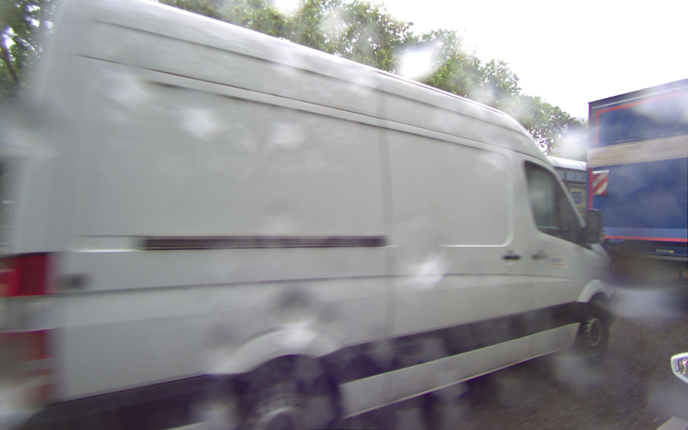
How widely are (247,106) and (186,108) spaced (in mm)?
308

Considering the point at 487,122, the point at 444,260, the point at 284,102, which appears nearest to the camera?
the point at 284,102

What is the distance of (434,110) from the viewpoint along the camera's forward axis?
2.71m

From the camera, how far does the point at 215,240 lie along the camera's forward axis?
1.74 m

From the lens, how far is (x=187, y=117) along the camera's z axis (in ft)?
5.67

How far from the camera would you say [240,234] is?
1795 millimetres

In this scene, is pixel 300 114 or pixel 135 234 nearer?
pixel 135 234

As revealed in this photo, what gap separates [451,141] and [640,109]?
18.9 feet

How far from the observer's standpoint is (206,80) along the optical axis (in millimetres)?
1805

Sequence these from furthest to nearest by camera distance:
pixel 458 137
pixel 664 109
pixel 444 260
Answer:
1. pixel 664 109
2. pixel 458 137
3. pixel 444 260

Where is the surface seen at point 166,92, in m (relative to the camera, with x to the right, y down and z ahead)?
(-0.87, -0.58, 1.71)

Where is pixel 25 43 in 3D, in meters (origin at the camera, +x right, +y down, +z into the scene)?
(-1.28, -0.66, 1.40)

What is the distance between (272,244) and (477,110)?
6.94ft

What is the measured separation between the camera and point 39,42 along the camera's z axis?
1424mm

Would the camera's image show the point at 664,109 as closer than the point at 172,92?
No

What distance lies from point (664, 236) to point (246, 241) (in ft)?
24.3

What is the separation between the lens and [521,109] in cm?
302

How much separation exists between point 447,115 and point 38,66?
2.45m

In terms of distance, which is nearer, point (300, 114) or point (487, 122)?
point (300, 114)

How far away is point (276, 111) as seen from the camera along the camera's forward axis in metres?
1.97

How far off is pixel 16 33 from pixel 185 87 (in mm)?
619

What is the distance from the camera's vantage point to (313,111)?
2.09 metres

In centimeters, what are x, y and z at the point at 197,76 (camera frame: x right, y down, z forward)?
(-74, -68, 176)
